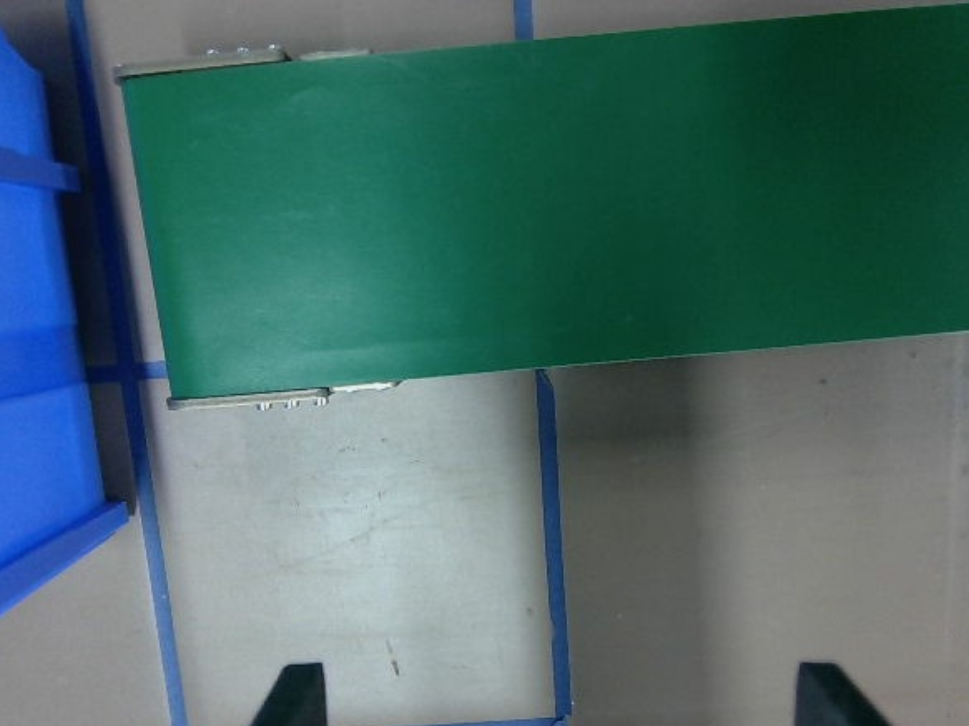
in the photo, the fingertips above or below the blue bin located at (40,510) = below
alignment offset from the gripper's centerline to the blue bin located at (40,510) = 249 mm to the left; 23 mm down
